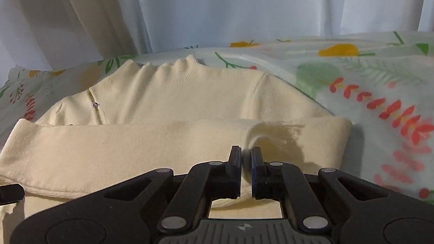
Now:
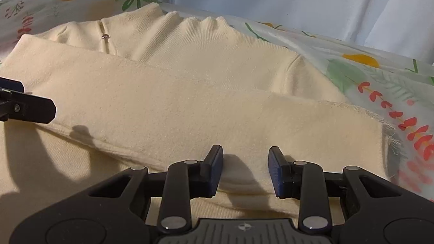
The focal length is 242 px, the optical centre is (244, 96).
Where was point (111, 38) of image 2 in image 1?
[100, 105]
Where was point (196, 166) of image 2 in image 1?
on the gripper
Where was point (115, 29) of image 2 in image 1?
[102, 95]
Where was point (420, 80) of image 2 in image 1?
[403, 53]
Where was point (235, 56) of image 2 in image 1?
[205, 93]
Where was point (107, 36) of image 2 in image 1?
[96, 104]
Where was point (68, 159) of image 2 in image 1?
hidden
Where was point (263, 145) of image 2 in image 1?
hidden
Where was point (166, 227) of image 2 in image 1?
on the gripper
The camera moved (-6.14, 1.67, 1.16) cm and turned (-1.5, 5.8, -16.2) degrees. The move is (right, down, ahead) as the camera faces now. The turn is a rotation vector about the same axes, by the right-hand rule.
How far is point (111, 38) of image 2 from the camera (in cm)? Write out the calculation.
Same point in image 1: (100, 105)
Lens distortion: too large to triangulate
Depth: about 27.4 cm
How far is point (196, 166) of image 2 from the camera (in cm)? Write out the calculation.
Same point in image 1: it moves with the camera, so can't triangulate
Depth: about 9.9 cm
